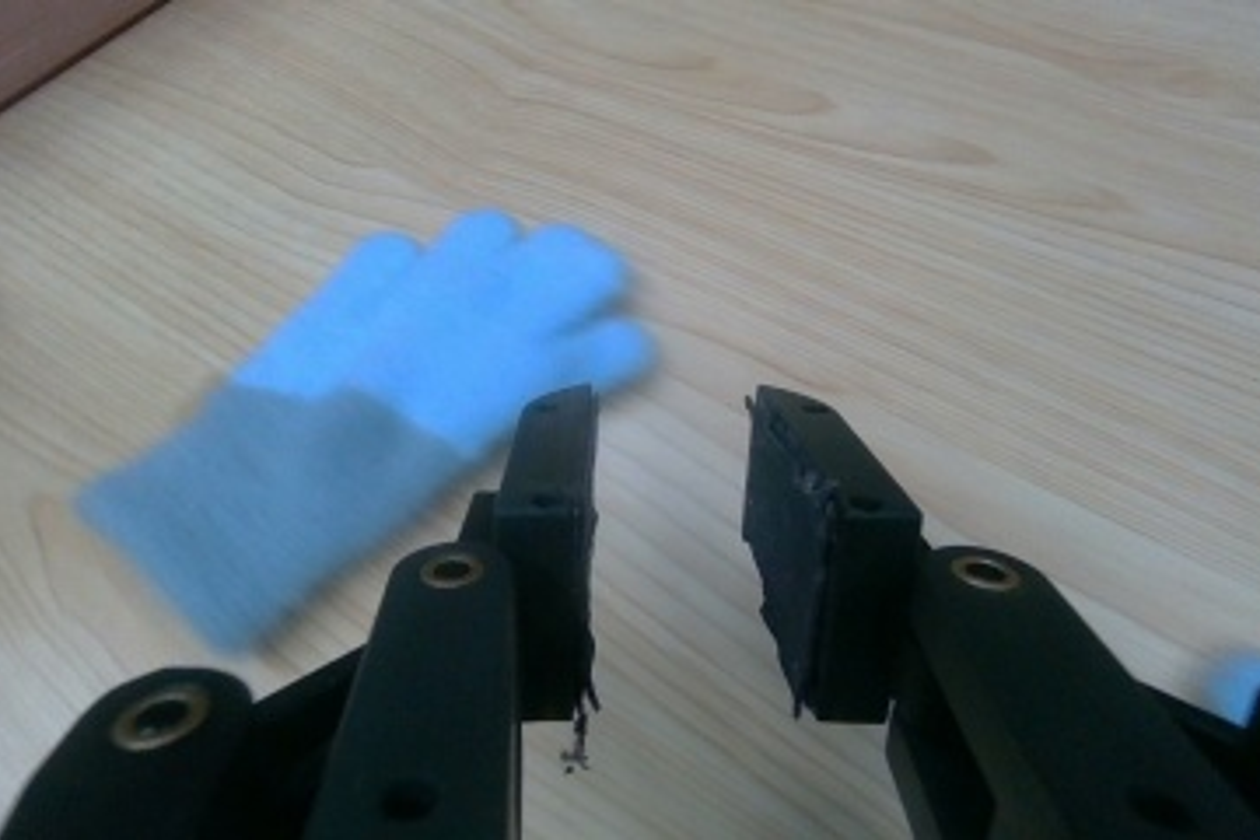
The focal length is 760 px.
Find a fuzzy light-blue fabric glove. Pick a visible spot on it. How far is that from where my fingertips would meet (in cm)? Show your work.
Where the fingertips would meet: at (657, 463), depth ≈ 11.2 cm
Fuzzy light-blue fabric glove: at (453, 327), depth ≈ 18.4 cm
Ahead = object depth − fingertip depth = 18.4 − 11.2 = 7.2 cm
Right of the fingertips ≈ -4.4 cm
Down from the fingertips ≈ -2.9 cm
Straight-line distance = √(ahead² + right² + down²) = √(7.2² + (-4.4)² + (-2.9)²) = 8.9 cm
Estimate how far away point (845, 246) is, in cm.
20.4
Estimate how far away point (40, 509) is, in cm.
18.3
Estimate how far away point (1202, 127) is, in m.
0.216
